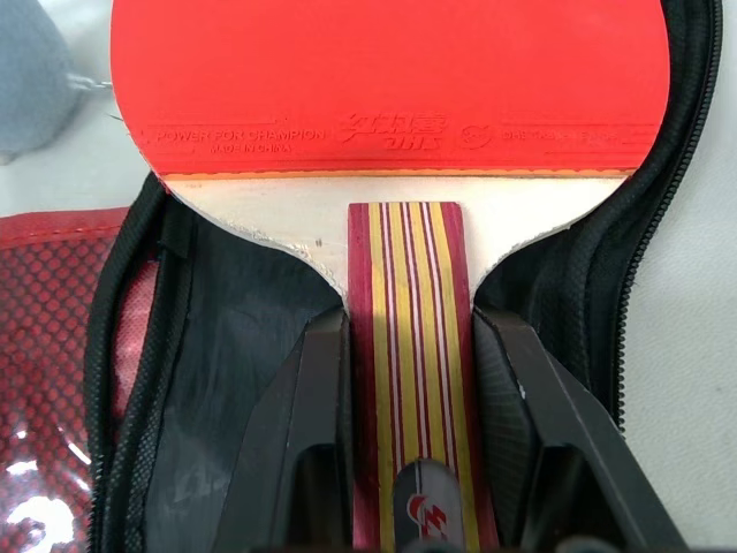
Prompt: Which is the more distant of the point at [602, 235] and the striped wooden handle @ [405, 300]? Answer in a sentence.
Response: In this photo, of the point at [602, 235] and the striped wooden handle @ [405, 300], the more distant one is the point at [602, 235].

Prompt: Is the camera closer to the point at [518, 175] than to the point at [364, 375]? Reply YES or NO.
Response: NO

Prompt: In this picture, how far from the camera is the point at [265, 410]? Roughly is fine. Answer in a sentence.
Response: The camera's distance to the point at [265, 410] comes out to 65 mm.

Prompt: At what distance from the camera does the point at [577, 91] appear? Roughly is fine. Answer in a sentence.
Response: The point at [577, 91] lies at roughly 107 mm from the camera.

Prompt: How far off is the point at [412, 514] from whoever took this picture? Roughly is fine. Answer in a sentence.
Response: The range from the camera to the point at [412, 514] is 73 mm.

